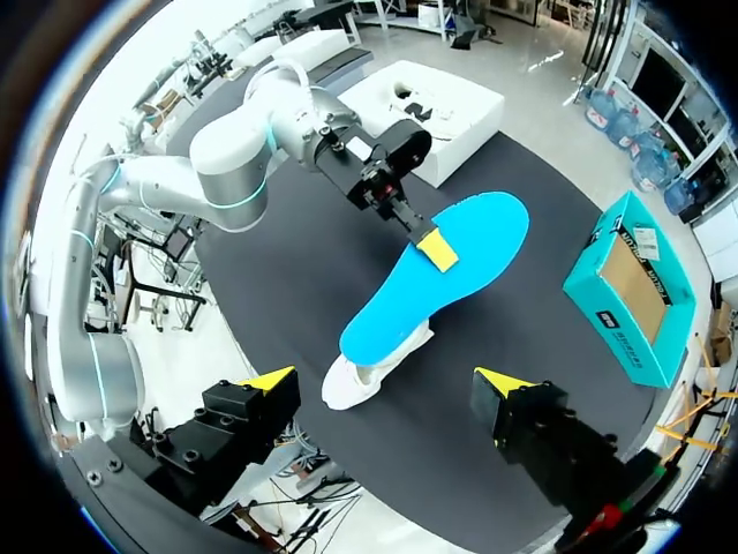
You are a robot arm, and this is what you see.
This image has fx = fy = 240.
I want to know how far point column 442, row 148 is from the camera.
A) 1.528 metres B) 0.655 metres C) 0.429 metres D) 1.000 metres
C)
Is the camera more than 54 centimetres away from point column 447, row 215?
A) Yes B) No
B)
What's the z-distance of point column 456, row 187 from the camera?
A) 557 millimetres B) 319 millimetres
A)
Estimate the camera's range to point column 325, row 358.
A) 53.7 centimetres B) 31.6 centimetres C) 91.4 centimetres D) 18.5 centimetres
A)
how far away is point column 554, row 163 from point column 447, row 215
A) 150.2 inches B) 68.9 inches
B)
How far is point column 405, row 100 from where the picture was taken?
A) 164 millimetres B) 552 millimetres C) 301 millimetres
B)
